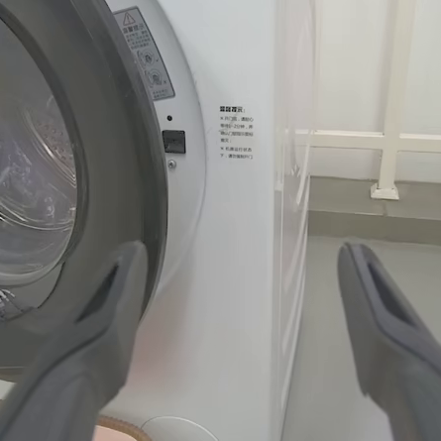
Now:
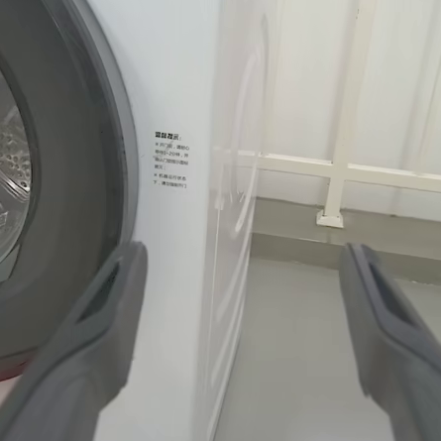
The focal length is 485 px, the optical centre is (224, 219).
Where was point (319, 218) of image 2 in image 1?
[373, 191]
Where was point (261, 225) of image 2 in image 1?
[316, 203]
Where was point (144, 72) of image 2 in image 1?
[206, 50]
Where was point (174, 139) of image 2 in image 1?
[239, 111]
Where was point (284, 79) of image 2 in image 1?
[329, 54]
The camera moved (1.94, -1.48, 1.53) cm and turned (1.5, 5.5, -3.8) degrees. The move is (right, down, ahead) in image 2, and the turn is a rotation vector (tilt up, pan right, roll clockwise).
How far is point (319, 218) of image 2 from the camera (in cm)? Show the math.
Match in image 1: (373, 191)
Lens distortion: small
Without the rotation = (373, 191) rotated by (-1.5, -5.5, 3.8) degrees = (324, 212)
Parallax in y = 212 - 218 = -6 px, too small to triangulate
Depth ≈ 136.9 cm
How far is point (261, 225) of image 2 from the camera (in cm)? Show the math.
Match in image 1: (316, 203)
Lens distortion: small
Without the rotation = (316, 203) rotated by (-1.5, -5.5, 3.8) degrees = (269, 220)
Parallax in x = 269 - 261 = 8 px, too small to triangulate
Depth ≈ 133.0 cm
